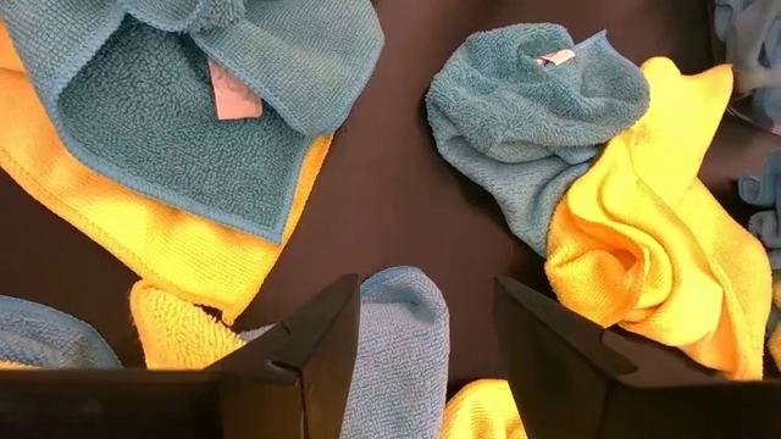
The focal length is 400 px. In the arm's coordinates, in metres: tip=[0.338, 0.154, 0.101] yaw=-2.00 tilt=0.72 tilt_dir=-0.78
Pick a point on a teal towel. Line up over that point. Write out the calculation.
Teal towel: pixel (50, 340)
Spot straight below the gripper: (354, 315)
Offset right in the picture ≈ -0.123 m
Offset up in the picture ≈ -0.015 m
Picture right, in the arm's axes = (cos(yaw), sin(yaw)) = (cos(-2.00), sin(-2.00)) = (-0.416, -0.909)
Picture up, in the arm's axes = (-sin(yaw), cos(yaw)) = (0.909, -0.416)
Move = offset right × picture right + offset up × picture up = -0.123 × (-0.416, -0.909) + (-0.015) × (0.909, -0.416) = (0.038, 0.118) m
Target = tip + move = (0.338, 0.154) + (0.038, 0.118) = (0.376, 0.272) m
Length of the move = √(0.038² + 0.118²) = 0.124 m
Already lined up (within 0.02 m)? 0.124 ≥ 0.02, so no
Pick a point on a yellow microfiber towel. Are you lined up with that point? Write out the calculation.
Yellow microfiber towel: pixel (657, 267)
Spot straight below the gripper: (354, 315)
Offset right in the picture ≈ 0.171 m
Offset up in the picture ≈ 0.029 m
Picture right, in the arm's axes = (cos(yaw), sin(yaw)) = (cos(-2.00), sin(-2.00)) = (-0.416, -0.909)
Picture up, in the arm's axes = (-sin(yaw), cos(yaw)) = (0.909, -0.416)
Move = offset right × picture right + offset up × picture up = 0.171 × (-0.416, -0.909) + 0.029 × (0.909, -0.416) = (-0.045, -0.168) m
Target = tip + move = (0.338, 0.154) + (-0.045, -0.168) = (0.293, -0.014) m
Length of the move = √((-0.045)² + (-0.168)²) = 0.174 m
Lined up (within 0.02 m)? 0.174 ≥ 0.02, so no
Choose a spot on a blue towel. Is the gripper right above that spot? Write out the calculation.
Blue towel: pixel (525, 116)
Spot straight below the gripper: (354, 315)
Offset right in the picture ≈ 0.089 m
Offset up in the picture ≈ 0.112 m
Picture right, in the arm's axes = (cos(yaw), sin(yaw)) = (cos(-2.00), sin(-2.00)) = (-0.416, -0.909)
Picture up, in the arm's axes = (-sin(yaw), cos(yaw)) = (0.909, -0.416)
Move = offset right × picture right + offset up × picture up = 0.089 × (-0.416, -0.909) + 0.112 × (0.909, -0.416) = (0.065, -0.127) m
Target = tip + move = (0.338, 0.154) + (0.065, -0.127) = (0.403, 0.027) m
Length of the move = √(0.065² + (-0.127)²) = 0.143 m
Lined up (within 0.02 m)? 0.143 ≥ 0.02, so no
